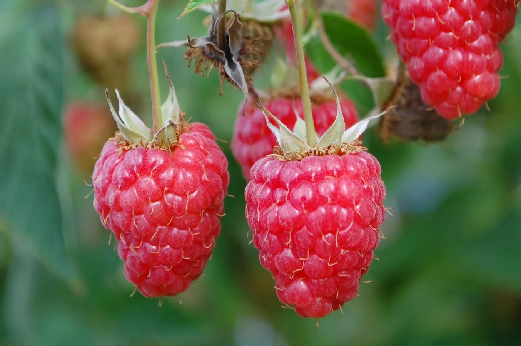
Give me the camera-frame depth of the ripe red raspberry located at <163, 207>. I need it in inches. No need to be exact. 5 in
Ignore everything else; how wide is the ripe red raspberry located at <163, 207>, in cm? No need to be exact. 2 cm
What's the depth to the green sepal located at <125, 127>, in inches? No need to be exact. 5 in
